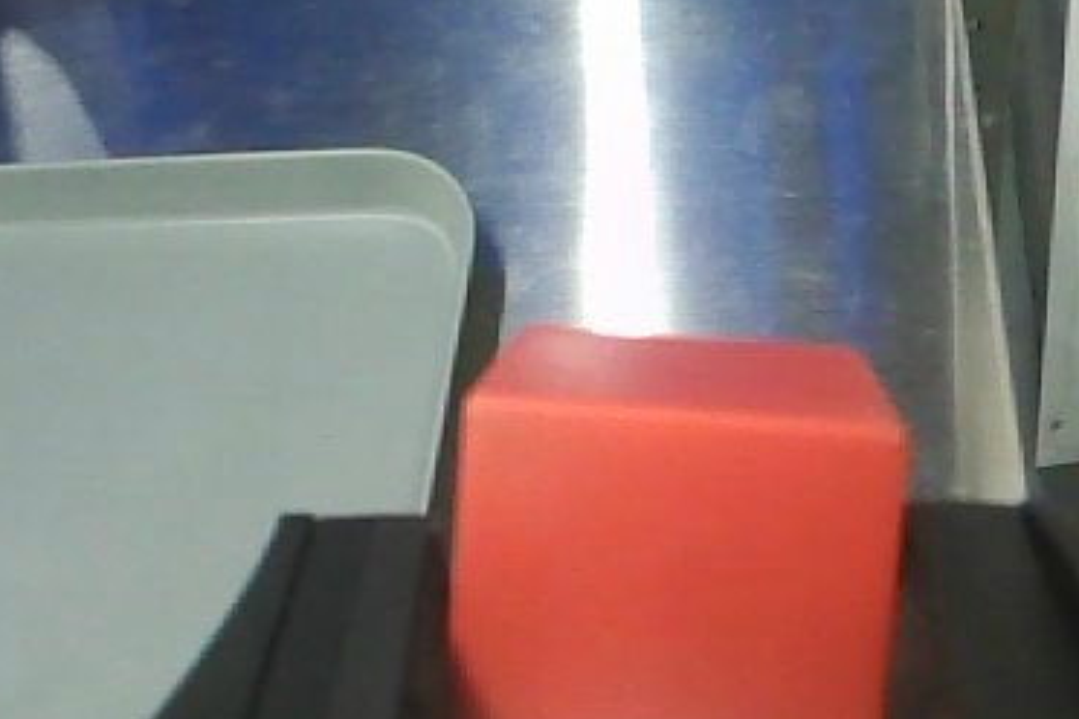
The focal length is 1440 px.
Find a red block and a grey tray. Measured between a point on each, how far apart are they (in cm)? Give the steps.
Red block: pixel (680, 505), depth ≈ 10.2 cm
Grey tray: pixel (42, 395), depth ≈ 36.0 cm
Gap in the image plane ≈ 15.7 cm
Depth gap = 36.0 − 10.2 = 25.8 cm
Distance = √(gap in the image plane² + depth gap²) = √(15.7² + 25.8²) = 30.2 cm
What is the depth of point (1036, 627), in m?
0.096
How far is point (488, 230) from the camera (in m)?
0.379
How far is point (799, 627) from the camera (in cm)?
10.2
